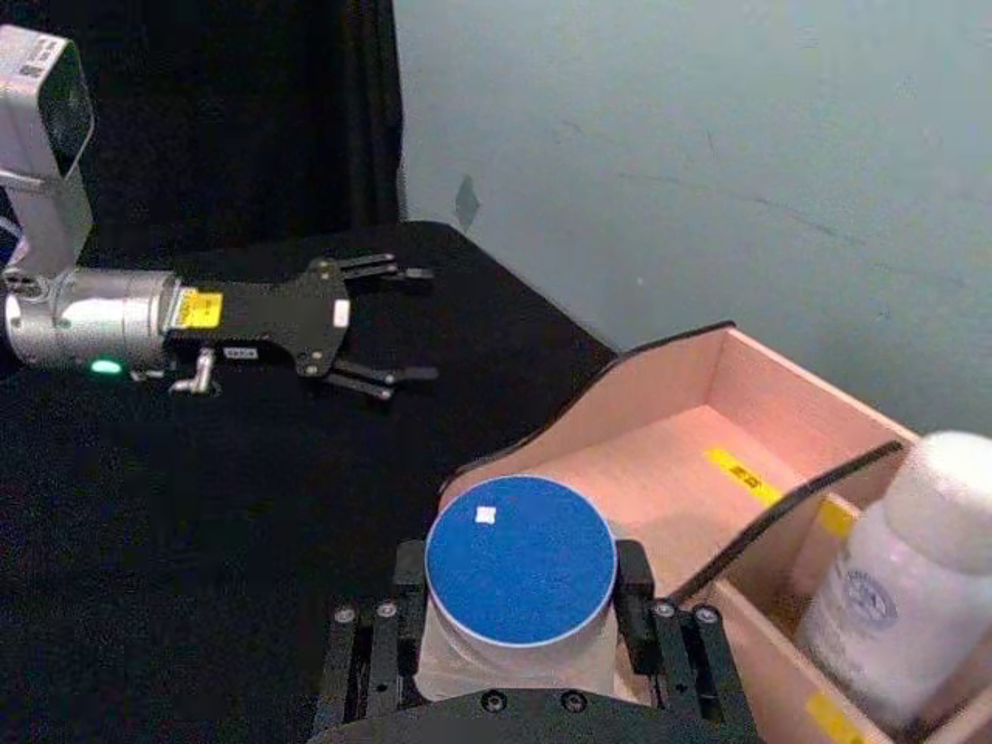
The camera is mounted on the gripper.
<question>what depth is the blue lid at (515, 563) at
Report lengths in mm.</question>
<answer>147 mm, roughly.</answer>
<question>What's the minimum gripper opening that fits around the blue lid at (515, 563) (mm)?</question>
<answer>Roughly 46 mm.</answer>
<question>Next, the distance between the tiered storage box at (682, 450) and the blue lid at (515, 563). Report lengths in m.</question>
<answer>Close to 0.220 m.</answer>
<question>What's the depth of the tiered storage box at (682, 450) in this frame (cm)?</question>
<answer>I'd say 34.2 cm.</answer>
